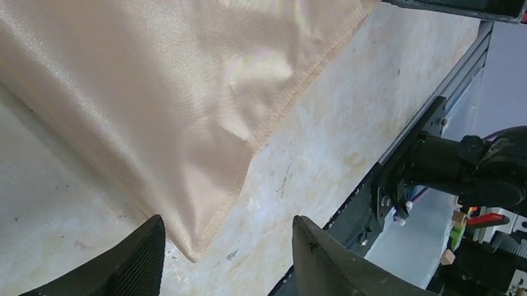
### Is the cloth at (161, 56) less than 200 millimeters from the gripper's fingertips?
Yes

